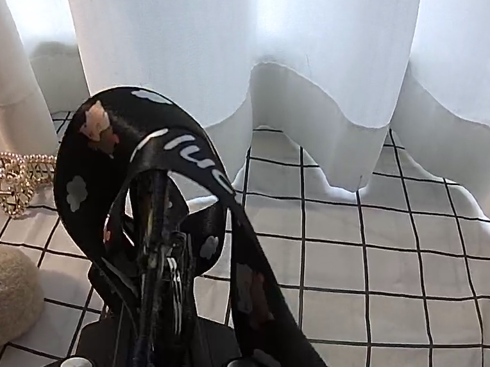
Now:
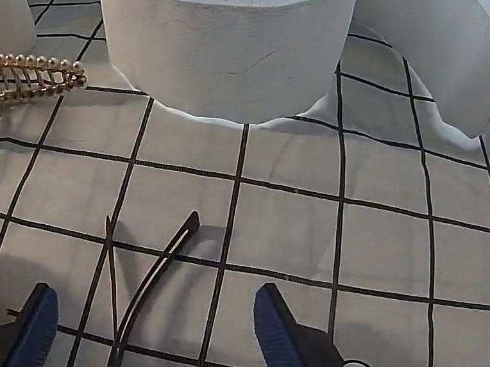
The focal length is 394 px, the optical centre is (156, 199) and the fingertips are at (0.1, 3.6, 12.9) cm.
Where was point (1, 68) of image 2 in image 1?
[39, 164]
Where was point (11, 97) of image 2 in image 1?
[44, 181]
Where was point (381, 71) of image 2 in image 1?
[280, 152]
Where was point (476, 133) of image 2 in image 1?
[348, 184]
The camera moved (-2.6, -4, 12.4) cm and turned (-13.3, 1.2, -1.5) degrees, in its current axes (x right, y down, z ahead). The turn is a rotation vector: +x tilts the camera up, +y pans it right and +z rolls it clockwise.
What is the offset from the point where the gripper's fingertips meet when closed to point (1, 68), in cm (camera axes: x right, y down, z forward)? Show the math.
Match in image 1: (39, 164)
Lens distortion: too large to triangulate
Depth: about 17.6 cm
Right of the camera: about -7.7 cm
Down from the camera: about -6.5 cm
Offset = (right, down, depth) - fingertips = (-7.7, -6.5, 17.6) - (0.1, 3.6, 12.9) = (-7.8, -10.1, 4.7) cm
Between the fingers? no
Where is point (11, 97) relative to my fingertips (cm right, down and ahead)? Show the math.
Match in image 1: (44, 181)
Lens distortion: too large to triangulate
Depth: about 19.0 cm
Right of the camera: about -7.5 cm
Down from the camera: about -5.3 cm
Offset = (right, down, depth) - fingertips = (-7.5, -5.3, 19.0) - (0.1, 3.6, 12.9) = (-7.6, -8.9, 6.1) cm
Between the fingers? no
